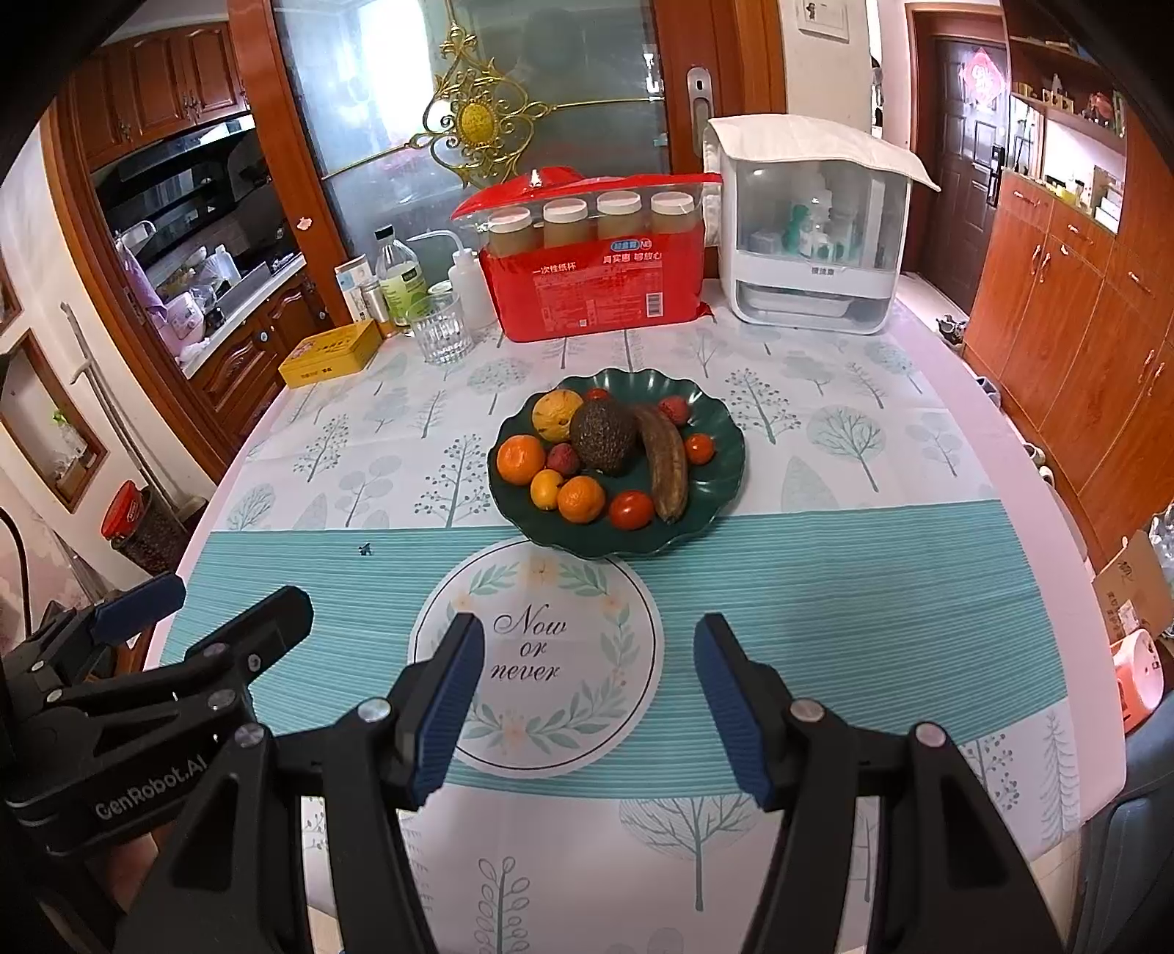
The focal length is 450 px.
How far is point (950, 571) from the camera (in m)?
0.30
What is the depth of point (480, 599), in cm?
36.1
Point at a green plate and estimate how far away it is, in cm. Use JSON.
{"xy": [723, 463], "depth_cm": 39.7}
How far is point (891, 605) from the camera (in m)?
0.30
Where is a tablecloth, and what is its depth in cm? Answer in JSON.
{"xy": [844, 588], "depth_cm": 32.0}
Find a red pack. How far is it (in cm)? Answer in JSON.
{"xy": [594, 294], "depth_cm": 54.2}
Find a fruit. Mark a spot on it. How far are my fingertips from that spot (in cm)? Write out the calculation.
Where the fingertips would meet: pixel (592, 628), depth ≈ 12.9 cm
Fruit: pixel (602, 437), depth ≈ 38.4 cm
Forward = object depth − fingertip depth = 38.4 − 12.9 = 25.5 cm
Right of the fingertips ≈ 1.0 cm
Down from the fingertips ≈ -9.4 cm
Straight-line distance = √(forward² + right² + down²) = √(25.5² + 1.0² + (-9.4)²) = 27.2 cm
